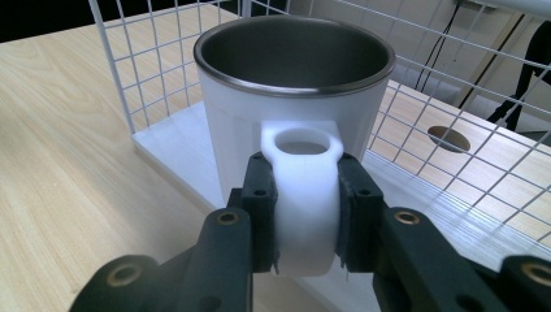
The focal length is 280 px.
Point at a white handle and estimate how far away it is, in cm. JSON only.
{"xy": [307, 222], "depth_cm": 7.8}
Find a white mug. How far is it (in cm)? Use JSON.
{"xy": [295, 70], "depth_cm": 18.7}
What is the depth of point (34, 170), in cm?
25.0
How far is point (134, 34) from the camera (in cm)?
46.7
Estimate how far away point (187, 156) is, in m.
0.25
